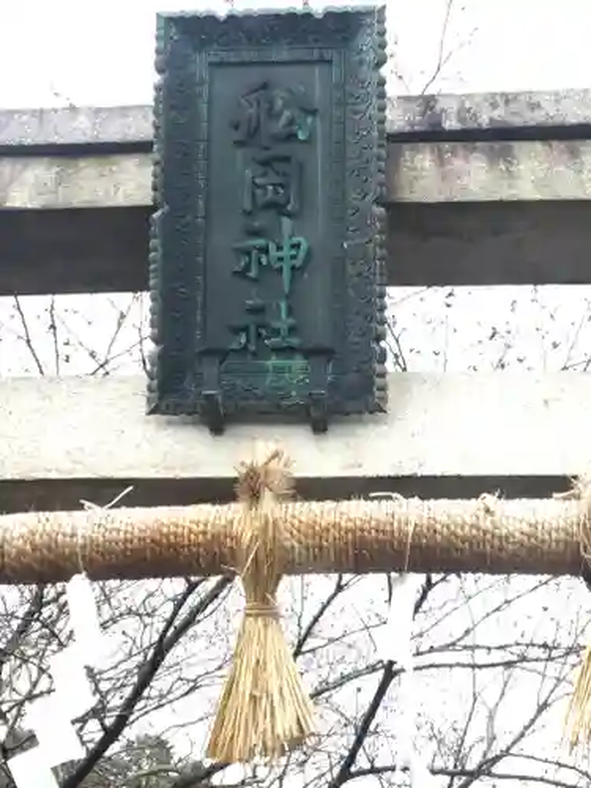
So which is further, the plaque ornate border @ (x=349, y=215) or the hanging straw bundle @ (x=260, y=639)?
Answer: The plaque ornate border is deeper.
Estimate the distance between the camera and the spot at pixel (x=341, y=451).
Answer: Maybe 3.92 m.
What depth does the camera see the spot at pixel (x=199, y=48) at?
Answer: Estimated at 4.12 m.
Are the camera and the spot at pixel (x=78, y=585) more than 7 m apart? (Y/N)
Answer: N
